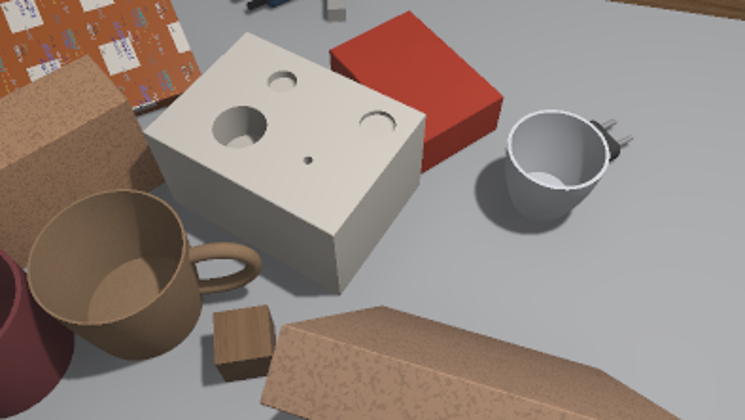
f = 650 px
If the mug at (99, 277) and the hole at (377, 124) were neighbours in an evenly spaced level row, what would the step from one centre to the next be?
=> roughly 18.1 centimeters
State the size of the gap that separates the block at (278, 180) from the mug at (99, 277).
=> roughly 2.0 centimeters
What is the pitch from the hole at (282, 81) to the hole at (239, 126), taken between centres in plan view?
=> roughly 4.6 centimeters
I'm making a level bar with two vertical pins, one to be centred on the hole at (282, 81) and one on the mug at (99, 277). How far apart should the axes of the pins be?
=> roughly 15.8 centimeters
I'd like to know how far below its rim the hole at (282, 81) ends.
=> roughly 0.6 centimeters
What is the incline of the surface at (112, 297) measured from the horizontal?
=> roughly 0°
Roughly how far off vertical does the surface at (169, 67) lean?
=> roughly 65°
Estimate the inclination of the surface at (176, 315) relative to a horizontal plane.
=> roughly 85°
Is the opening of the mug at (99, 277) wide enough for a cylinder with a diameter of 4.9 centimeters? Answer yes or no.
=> yes
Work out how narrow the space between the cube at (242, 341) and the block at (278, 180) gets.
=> roughly 4.1 centimeters
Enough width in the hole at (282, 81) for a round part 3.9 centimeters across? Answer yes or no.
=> no
